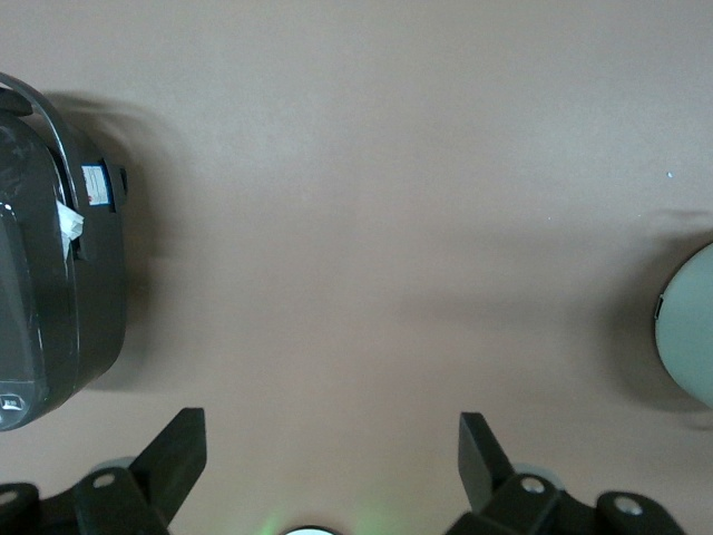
Point x=693, y=410 lies at roughly 62.3 cm from the camera.
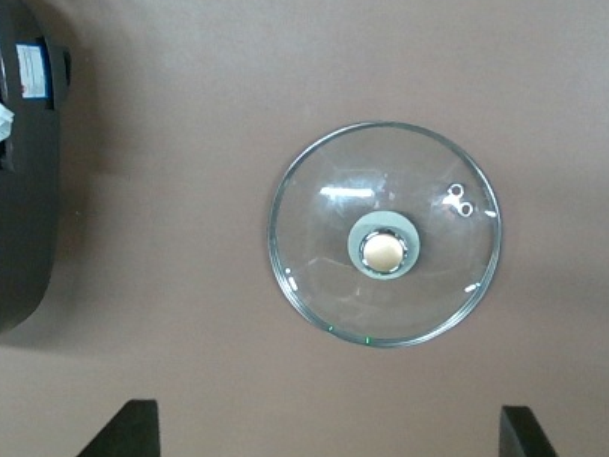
Point x=6, y=387 lies at roughly 70.4 cm from the camera.
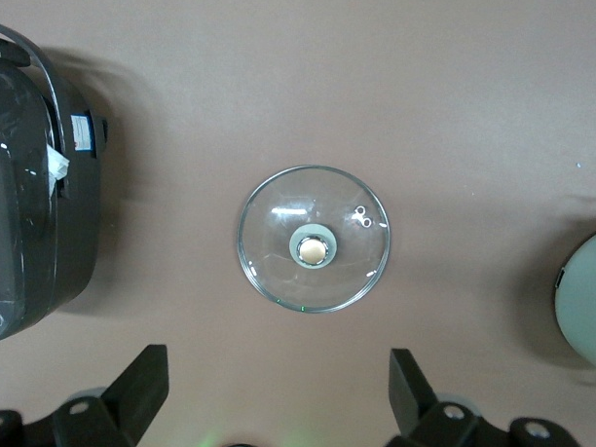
Point x=280, y=99 lies at roughly 56.0 cm from the camera.
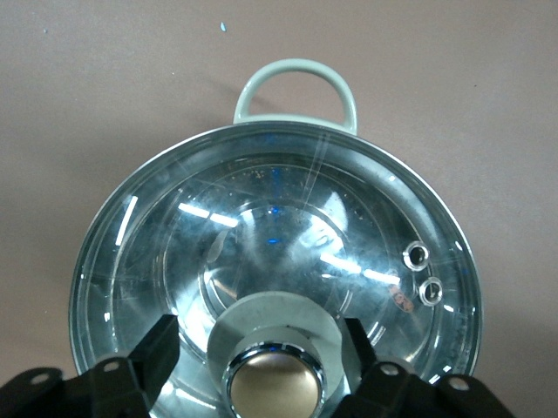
Point x=81, y=323 lies at roughly 19.5 cm from the camera.
